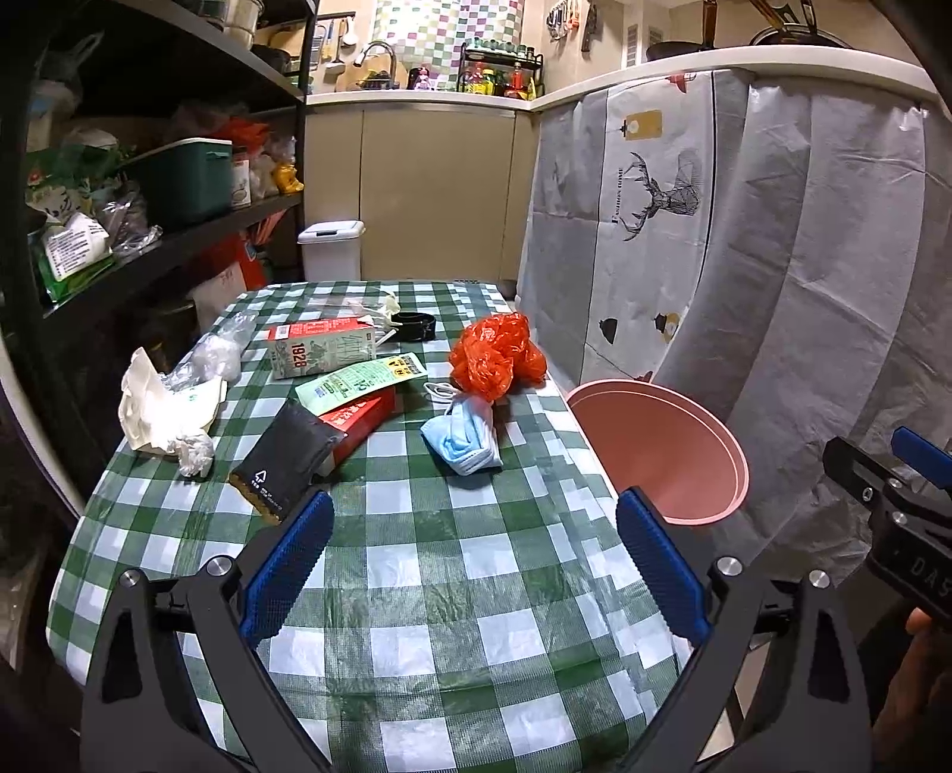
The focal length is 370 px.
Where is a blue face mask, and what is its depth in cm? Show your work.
Location: (467, 437)
Opposite edges: (427, 444), (493, 428)
Apparent size = √((493 - 427)² + (444 - 428)²) = 68 px
Physical size ≈ 5.3 cm
Depth = focal length × physical size / apparent size = 370 × 5.3 / 68 = 28.8 cm
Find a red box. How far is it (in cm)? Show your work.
Location: (360, 420)
Opposite edges: (338, 408), (366, 438)
Apparent size = √((366 - 338)² + (438 - 408)²) = 41 px
Physical size ≈ 3.4 cm
Depth = focal length × physical size / apparent size = 370 × 3.4 / 41 = 30.7 cm
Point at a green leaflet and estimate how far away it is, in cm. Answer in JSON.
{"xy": [357, 384], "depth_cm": 31.1}
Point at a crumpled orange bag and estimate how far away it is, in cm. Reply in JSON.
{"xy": [497, 357], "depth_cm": 32.4}
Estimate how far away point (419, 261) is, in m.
1.329
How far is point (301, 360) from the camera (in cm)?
35.8
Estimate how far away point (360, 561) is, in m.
0.202
